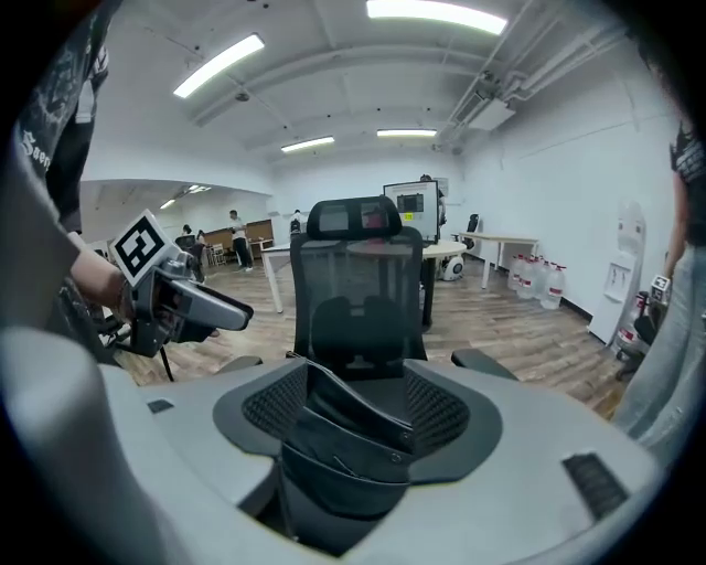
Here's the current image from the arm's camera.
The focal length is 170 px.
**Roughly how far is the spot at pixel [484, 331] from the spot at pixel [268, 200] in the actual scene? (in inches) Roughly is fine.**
248

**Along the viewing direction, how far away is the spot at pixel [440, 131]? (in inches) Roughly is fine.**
118

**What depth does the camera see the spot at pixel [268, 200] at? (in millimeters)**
4988

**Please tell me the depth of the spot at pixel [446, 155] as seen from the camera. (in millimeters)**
3876

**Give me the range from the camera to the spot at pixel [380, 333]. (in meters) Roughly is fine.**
0.55

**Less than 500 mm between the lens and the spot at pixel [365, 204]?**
no

